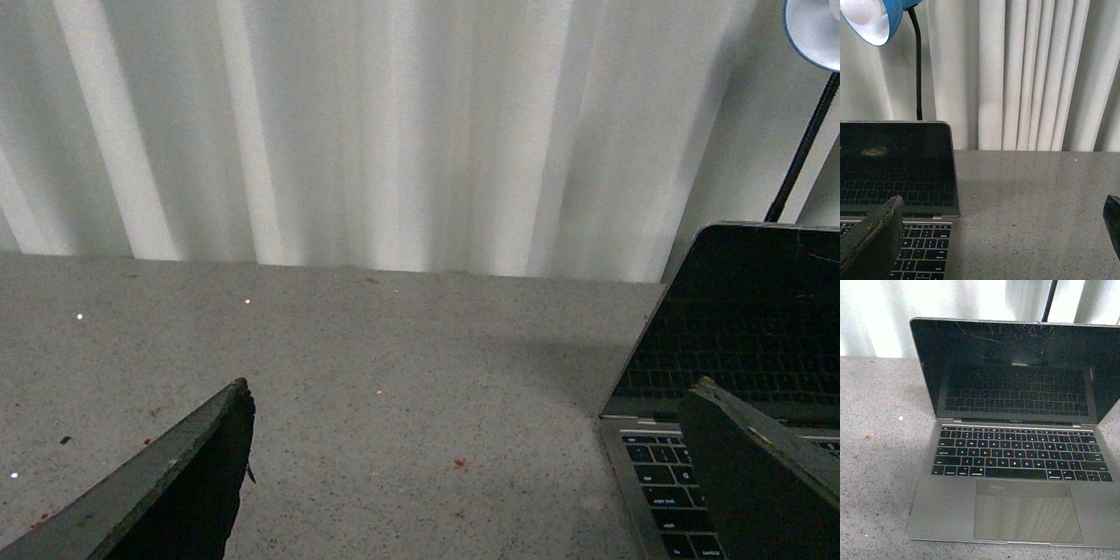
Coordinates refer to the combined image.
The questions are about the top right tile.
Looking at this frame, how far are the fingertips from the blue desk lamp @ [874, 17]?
Approximately 14.7 in.
